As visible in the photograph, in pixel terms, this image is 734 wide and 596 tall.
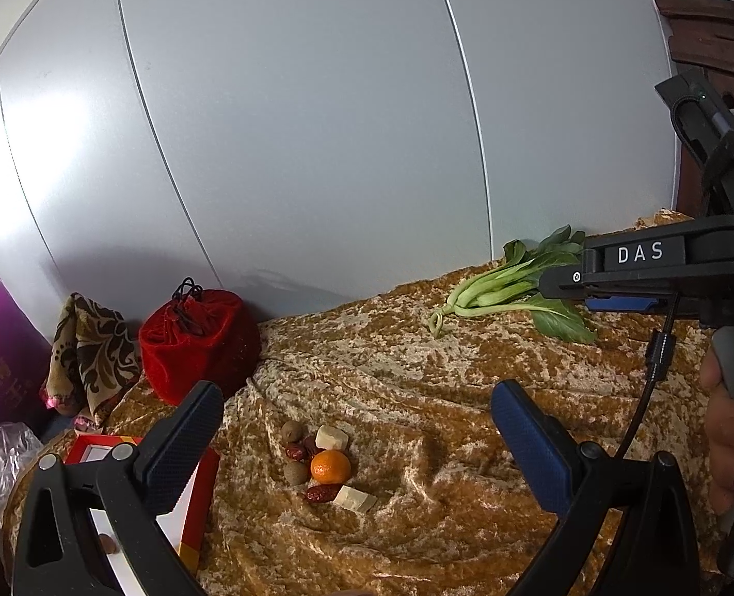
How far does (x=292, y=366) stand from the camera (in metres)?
0.365

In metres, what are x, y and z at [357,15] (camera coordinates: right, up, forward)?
(-0.006, 0.302, 0.240)

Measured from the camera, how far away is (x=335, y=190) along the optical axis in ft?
1.189

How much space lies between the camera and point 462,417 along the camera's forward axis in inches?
9.83

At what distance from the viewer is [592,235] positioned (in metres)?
0.382

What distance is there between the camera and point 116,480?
0.160 ft

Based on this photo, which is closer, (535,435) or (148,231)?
(535,435)

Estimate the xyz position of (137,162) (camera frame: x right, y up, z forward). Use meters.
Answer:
(-0.312, 0.183, 0.320)

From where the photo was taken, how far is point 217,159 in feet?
1.091

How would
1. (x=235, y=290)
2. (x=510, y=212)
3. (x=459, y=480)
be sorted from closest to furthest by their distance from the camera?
(x=459, y=480) → (x=510, y=212) → (x=235, y=290)

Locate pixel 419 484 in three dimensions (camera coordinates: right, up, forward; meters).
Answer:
(0.043, -0.149, 0.221)

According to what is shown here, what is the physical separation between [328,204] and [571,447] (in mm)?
357

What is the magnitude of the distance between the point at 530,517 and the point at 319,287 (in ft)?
1.220

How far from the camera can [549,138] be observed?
0.311 meters

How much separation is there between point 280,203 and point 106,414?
391 mm

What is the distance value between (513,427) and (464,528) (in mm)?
161

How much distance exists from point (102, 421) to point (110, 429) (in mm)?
17

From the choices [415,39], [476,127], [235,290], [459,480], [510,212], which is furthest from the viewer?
[235,290]

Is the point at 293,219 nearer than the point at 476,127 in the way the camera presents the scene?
No

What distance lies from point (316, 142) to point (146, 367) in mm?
351

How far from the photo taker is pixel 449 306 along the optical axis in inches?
14.62

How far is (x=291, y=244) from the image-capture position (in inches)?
15.83

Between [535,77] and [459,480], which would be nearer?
[459,480]
